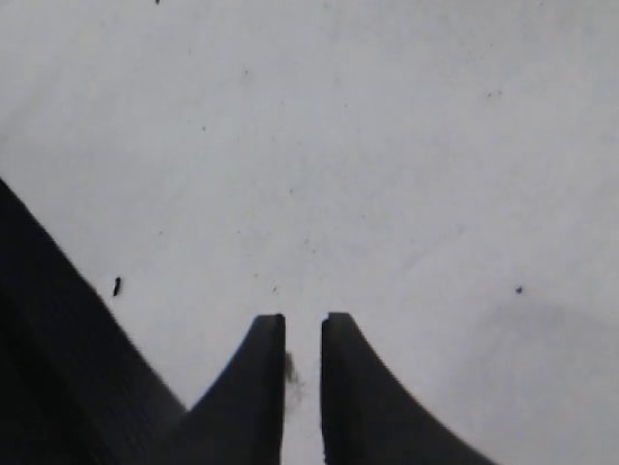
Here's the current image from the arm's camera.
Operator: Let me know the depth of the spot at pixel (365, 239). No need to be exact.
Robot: Approximately 21 centimeters
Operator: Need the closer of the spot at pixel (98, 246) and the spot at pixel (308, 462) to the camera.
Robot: The spot at pixel (308, 462)
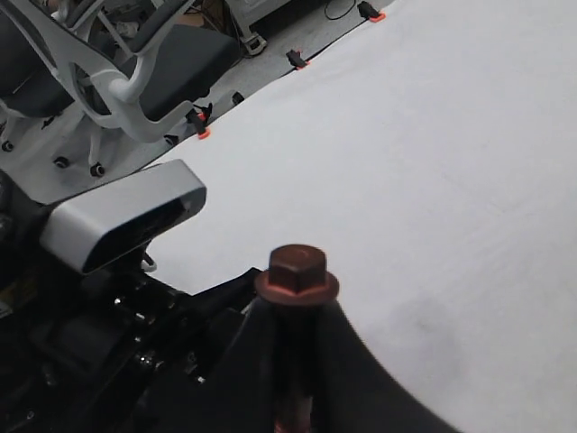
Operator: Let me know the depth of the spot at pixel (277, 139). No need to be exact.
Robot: Approximately 55 centimeters
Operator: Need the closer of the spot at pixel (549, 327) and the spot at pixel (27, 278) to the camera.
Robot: The spot at pixel (27, 278)
